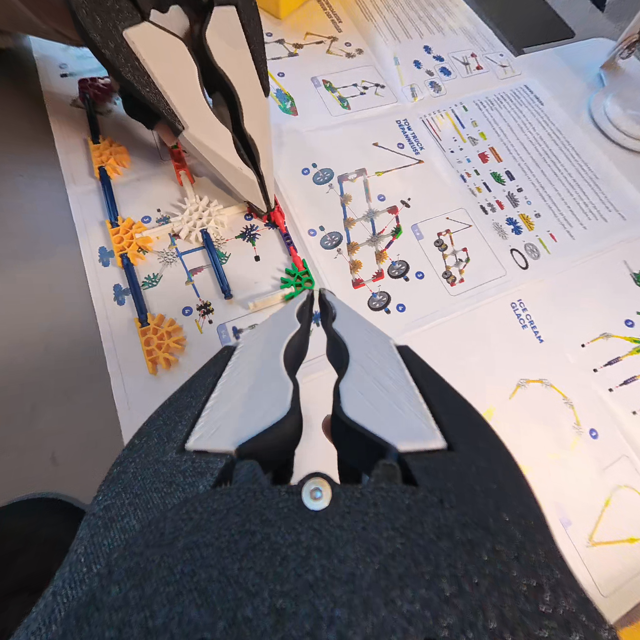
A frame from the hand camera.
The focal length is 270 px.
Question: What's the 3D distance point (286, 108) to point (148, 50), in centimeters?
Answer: about 13.0 cm

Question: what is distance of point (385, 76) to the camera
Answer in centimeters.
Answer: about 25.8 cm

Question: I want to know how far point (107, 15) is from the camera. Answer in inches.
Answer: about 4.7 in

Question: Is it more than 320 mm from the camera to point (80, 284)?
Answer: no

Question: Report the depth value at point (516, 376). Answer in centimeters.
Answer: about 18.5 cm

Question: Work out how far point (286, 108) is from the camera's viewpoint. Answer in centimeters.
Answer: about 23.4 cm

